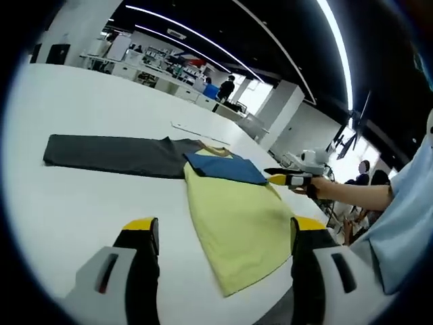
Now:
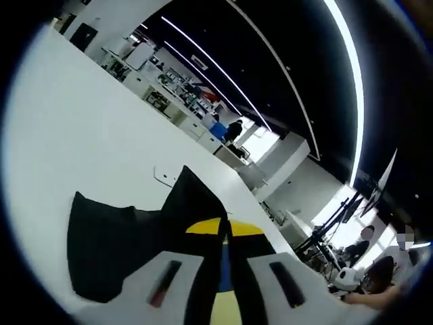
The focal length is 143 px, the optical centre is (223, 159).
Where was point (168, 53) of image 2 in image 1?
[143, 34]
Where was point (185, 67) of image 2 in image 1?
[163, 41]
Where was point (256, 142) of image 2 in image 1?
[250, 95]
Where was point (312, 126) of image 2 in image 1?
[301, 73]
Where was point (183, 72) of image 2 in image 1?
[162, 47]
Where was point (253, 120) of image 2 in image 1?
[243, 75]
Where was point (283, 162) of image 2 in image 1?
[279, 109]
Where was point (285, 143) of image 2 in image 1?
[279, 92]
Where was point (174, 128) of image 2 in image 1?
[172, 98]
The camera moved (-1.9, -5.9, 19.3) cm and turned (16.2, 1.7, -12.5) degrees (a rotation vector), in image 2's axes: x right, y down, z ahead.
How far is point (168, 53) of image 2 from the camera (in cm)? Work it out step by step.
Match in image 1: (143, 34)
Lens distortion: too large to triangulate
Depth ~ 441.1 cm
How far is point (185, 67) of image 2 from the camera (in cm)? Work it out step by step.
Match in image 1: (163, 41)
Lens distortion: too large to triangulate
Depth ~ 498.7 cm
